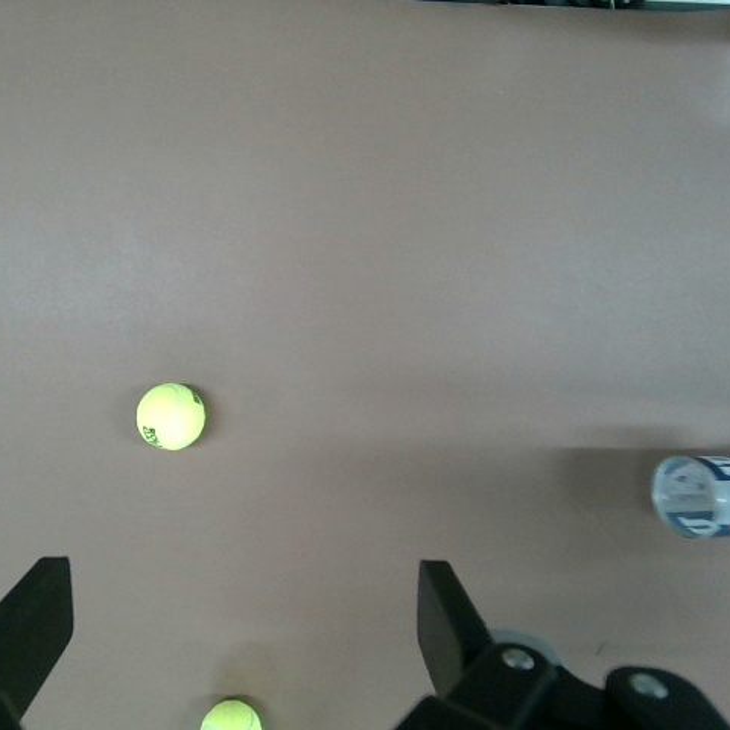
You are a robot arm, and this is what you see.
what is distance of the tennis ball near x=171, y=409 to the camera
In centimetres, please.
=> 58.2 centimetres
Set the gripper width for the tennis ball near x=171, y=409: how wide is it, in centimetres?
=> 6.6 centimetres
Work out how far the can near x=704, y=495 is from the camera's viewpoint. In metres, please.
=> 0.579 metres
